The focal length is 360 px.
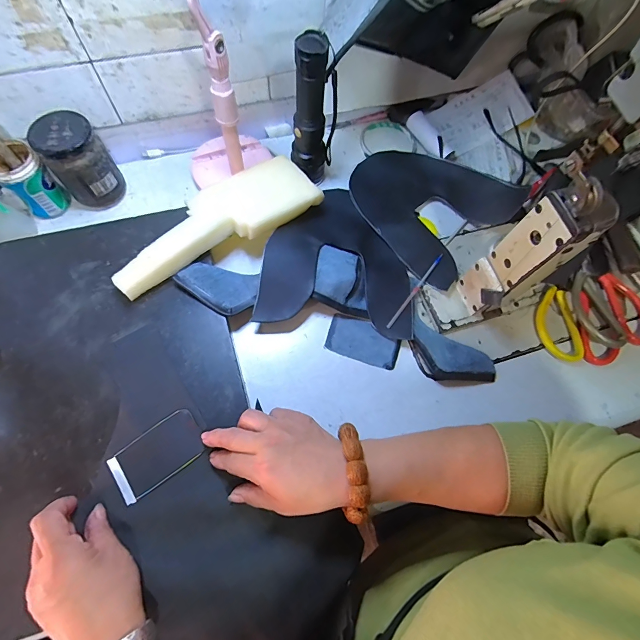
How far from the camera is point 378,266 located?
1.492 ft

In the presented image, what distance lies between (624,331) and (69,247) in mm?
670

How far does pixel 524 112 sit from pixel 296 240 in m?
0.413

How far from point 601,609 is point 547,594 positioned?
0.081ft

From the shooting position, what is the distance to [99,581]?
0.885ft

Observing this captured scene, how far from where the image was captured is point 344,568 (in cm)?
33.2

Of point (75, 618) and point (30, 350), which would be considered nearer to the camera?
point (75, 618)

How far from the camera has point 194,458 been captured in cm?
35.0

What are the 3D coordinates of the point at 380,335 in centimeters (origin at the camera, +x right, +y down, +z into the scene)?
(7.3, 1.8, 43.3)

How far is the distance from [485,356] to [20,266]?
1.827 feet

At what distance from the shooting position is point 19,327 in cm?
39.7

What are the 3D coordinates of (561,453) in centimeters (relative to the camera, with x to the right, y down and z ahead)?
(19.0, 10.5, 28.6)

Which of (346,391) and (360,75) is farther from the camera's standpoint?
(360,75)

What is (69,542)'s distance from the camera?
0.902ft

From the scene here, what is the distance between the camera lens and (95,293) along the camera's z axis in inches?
16.35

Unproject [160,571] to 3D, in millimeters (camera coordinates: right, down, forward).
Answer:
(-137, 216, 310)

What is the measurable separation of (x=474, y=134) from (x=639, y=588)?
1.827 ft

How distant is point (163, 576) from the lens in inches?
12.18

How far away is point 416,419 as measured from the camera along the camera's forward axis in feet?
1.338

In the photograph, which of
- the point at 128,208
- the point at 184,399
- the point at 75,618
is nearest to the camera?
the point at 75,618

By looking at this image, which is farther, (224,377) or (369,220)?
(369,220)

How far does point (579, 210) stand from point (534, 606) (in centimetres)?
26.3

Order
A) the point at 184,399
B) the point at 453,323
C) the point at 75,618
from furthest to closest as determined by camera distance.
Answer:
the point at 453,323, the point at 184,399, the point at 75,618
